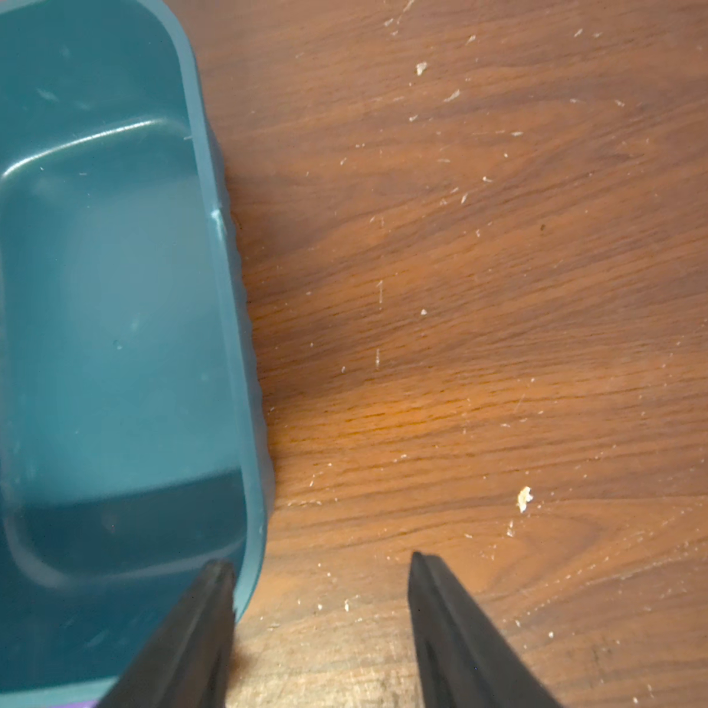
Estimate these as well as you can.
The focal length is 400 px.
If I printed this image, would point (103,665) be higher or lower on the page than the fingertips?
Lower
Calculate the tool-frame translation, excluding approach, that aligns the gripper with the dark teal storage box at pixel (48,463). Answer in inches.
5.2 in left; 2.0 in down
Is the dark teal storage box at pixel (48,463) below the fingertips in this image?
No
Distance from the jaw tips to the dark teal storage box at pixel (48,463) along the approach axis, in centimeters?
Approx. 9.6 cm
